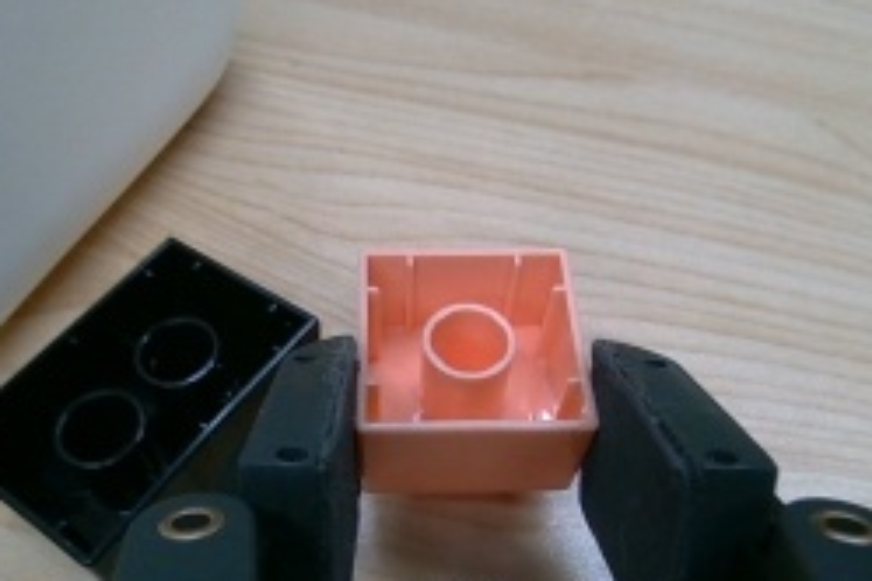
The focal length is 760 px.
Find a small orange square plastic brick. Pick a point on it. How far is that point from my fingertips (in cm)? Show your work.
Where the fingertips would meet: pixel (472, 422), depth ≈ 11.2 cm
Small orange square plastic brick: pixel (513, 435), depth ≈ 9.4 cm
Forward = object depth - fingertip depth = 9.4 - 11.2 = -1.8 cm
Right of the fingertips ≈ 0.4 cm
Down from the fingertips ≈ 0.1 cm
Total distance = sqrt(forward^2 + right^2 + down^2) = sqrt((-1.8)^2 + 0.4^2 + 0.1^2) = 1.8 cm
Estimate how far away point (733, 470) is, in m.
0.071
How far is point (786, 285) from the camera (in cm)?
14.8
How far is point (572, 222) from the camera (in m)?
0.159
